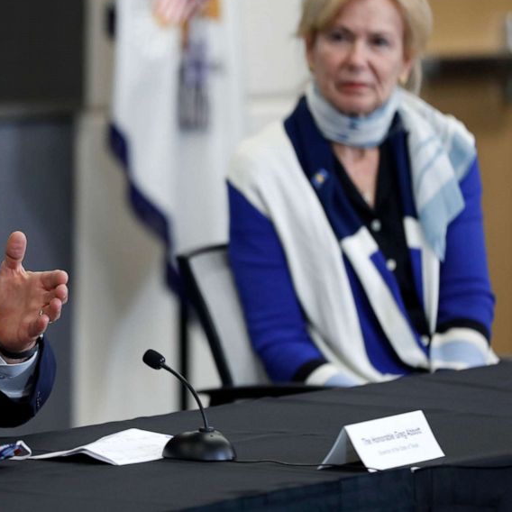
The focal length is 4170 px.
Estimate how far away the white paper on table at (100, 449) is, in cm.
400.5
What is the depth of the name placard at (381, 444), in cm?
393.7
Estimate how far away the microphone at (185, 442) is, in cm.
397.5
